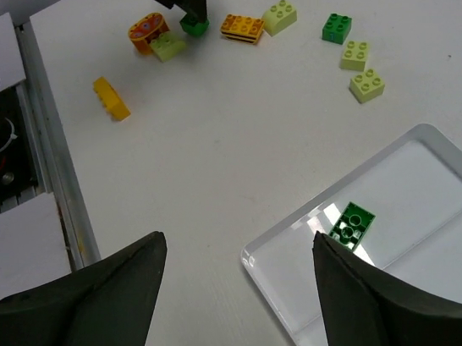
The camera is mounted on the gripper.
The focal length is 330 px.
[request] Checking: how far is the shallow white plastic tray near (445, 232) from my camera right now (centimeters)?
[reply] I'd estimate 36.1 centimeters.
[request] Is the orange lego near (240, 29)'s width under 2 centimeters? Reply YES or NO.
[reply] NO
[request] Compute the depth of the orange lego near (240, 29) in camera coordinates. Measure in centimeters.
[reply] Estimated at 49.1 centimeters.
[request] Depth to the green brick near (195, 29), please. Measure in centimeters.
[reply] The green brick near (195, 29) sits about 51.4 centimeters away.
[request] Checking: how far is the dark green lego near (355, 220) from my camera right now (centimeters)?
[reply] It's about 37.0 centimeters away.
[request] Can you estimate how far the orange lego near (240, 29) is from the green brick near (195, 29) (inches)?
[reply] Somewhere around 3.0 inches.
